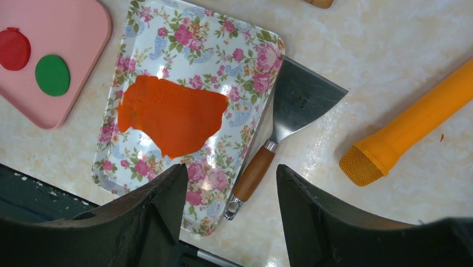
Based on the image, is the wooden handle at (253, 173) less than 1 cm across?
Answer: no
From the pink tray at (64, 25), is the wooden handle down or up in the frame?
Answer: down
Which horizontal direction in the frame leads the pink tray at (64, 25) to the wooden handle?
Answer: right
